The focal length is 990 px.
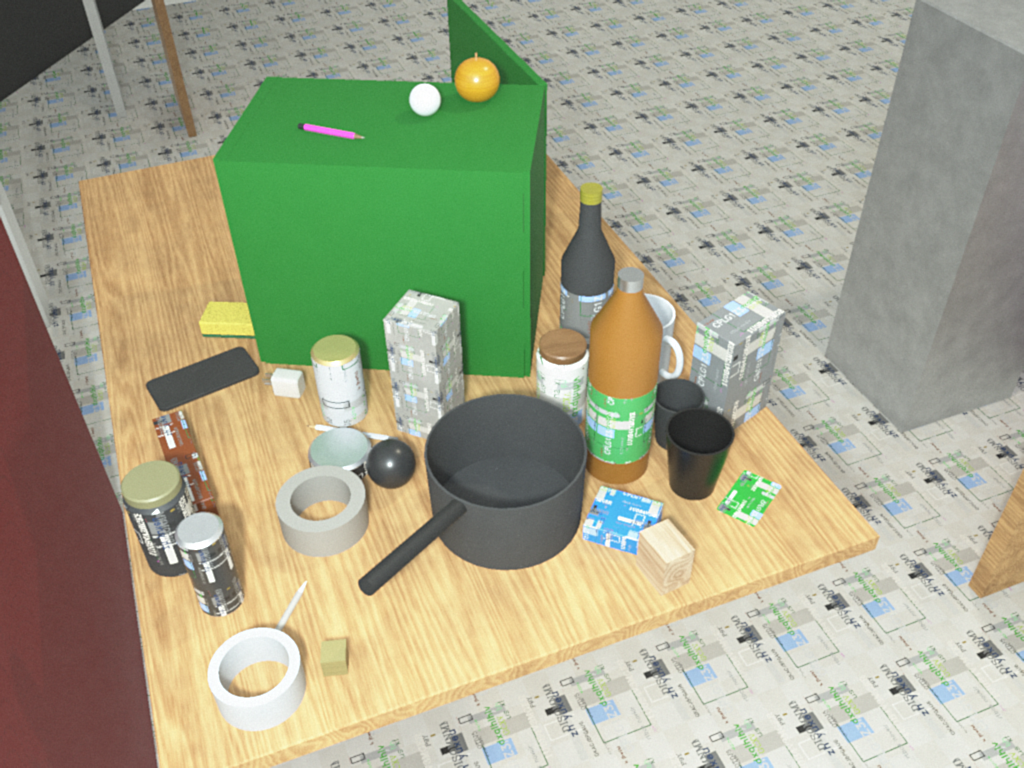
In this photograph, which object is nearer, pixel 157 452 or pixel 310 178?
pixel 310 178

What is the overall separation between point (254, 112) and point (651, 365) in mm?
668

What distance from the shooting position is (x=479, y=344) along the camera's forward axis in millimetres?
1456

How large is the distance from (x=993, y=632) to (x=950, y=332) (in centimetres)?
73.3

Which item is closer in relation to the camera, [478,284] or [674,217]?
[478,284]

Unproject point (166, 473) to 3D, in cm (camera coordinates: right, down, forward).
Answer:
(-40.3, 10.4, 116.0)

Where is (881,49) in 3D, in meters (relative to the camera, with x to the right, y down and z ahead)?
(1.694, -1.534, 4.559)

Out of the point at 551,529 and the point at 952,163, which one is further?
the point at 952,163

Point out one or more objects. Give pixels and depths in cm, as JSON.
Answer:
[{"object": "cup", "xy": [699, 438], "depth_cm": 131.7}, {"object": "ball", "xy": [425, 99], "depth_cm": 134.9}]

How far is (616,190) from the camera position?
3662 mm

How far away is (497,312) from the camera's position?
141.3cm

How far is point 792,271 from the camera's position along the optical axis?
3266 mm

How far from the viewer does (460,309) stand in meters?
1.416

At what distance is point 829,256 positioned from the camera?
130.99 inches

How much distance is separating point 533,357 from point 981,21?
1357 millimetres

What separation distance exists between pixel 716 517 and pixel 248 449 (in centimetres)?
64.5

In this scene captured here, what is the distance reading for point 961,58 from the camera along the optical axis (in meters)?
2.162

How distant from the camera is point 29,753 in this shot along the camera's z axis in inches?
45.97
